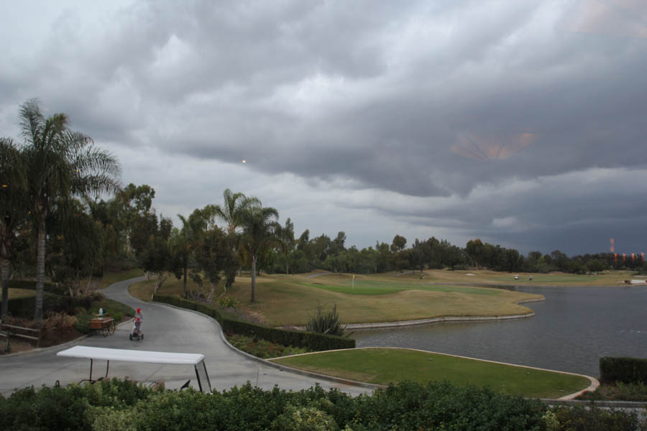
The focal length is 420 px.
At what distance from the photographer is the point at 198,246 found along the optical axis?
38875 millimetres

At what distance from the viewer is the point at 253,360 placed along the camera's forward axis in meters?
17.6

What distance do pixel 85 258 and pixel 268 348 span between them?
12.9 metres

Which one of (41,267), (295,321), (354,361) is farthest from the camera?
(295,321)

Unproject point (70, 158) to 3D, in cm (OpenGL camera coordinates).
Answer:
(-1257, 283, -2105)

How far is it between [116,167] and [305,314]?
783 inches

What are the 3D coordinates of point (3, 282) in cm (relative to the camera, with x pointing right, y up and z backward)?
(-1531, -322, -2033)

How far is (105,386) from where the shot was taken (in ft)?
28.3

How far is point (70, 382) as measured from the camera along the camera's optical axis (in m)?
12.8

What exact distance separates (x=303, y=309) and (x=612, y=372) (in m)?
26.8

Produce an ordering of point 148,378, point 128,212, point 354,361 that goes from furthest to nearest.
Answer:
point 128,212
point 354,361
point 148,378

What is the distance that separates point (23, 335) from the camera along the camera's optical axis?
18.6 metres

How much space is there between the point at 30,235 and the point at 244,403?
24986 millimetres

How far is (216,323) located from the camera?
27.6m

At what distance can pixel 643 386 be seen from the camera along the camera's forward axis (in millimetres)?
13664

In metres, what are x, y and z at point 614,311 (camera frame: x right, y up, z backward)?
(30.58, -10.09, -44.62)

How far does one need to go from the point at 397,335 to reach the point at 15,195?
2446 centimetres

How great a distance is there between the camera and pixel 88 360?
15.8 metres

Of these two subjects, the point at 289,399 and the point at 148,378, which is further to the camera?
the point at 148,378

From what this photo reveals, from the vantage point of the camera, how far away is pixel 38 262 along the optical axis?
20422mm

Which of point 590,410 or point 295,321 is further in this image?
point 295,321

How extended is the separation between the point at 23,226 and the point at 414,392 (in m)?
24.7
